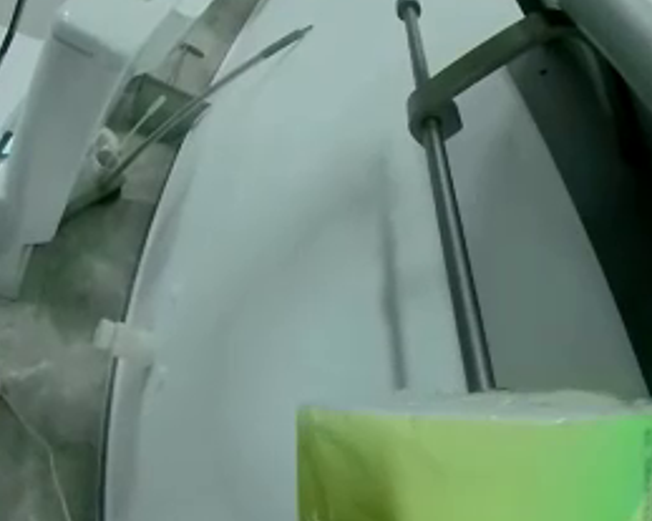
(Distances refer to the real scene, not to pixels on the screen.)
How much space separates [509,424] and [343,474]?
2.6 centimetres

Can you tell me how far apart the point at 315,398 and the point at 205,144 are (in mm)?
930

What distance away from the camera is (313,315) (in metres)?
0.310

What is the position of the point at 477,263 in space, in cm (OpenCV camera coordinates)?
(8.2, -0.1, 20.3)

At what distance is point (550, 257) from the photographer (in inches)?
6.60

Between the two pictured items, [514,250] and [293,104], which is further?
[293,104]

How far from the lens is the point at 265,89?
81.9 cm

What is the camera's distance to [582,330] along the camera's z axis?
0.138 m

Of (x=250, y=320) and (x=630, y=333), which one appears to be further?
(x=250, y=320)

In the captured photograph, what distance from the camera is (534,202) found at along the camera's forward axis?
190 millimetres

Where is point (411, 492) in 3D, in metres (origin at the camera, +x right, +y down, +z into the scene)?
(0.010, 0.031, 0.045)

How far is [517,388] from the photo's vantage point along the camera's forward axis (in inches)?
5.96

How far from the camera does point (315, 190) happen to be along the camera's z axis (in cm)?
40.3

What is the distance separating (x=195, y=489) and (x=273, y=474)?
16.7 centimetres

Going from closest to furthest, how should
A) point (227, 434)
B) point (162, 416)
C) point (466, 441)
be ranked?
point (466, 441), point (227, 434), point (162, 416)

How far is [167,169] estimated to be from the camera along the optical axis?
4.700 ft

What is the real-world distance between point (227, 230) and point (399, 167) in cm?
33.2

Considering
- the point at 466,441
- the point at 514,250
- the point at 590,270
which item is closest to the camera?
the point at 466,441

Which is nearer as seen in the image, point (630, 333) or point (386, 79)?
point (630, 333)

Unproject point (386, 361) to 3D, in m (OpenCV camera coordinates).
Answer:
(0.034, 0.060, 0.226)

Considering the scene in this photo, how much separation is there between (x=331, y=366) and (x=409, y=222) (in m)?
0.113

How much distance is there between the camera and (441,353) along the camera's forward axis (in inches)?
7.68

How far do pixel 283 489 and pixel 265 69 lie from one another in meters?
0.922
